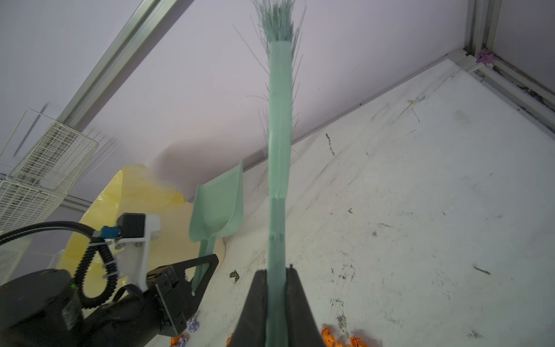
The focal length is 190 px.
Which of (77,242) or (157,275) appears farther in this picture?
(77,242)

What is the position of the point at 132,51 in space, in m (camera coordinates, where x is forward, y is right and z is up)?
(0.339, -0.246, 0.190)

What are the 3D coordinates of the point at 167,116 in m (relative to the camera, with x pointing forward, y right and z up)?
(0.480, -0.263, 0.118)

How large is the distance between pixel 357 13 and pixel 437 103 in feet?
0.718

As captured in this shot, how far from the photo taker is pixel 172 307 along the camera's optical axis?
8.80 inches

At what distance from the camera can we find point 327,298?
332 mm

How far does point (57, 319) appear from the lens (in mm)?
149

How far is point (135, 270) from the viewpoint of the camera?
238 millimetres

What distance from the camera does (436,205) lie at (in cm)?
30.4

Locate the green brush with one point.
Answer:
(281,121)

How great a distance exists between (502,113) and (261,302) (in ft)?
1.489

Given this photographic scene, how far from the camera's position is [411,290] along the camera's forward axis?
0.910 feet

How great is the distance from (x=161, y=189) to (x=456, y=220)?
20.91 inches

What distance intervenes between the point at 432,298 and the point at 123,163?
761 millimetres

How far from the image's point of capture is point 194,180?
0.671 meters

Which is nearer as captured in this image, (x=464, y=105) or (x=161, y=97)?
(x=464, y=105)

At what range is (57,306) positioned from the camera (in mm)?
150

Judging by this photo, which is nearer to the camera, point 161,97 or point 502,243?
point 502,243
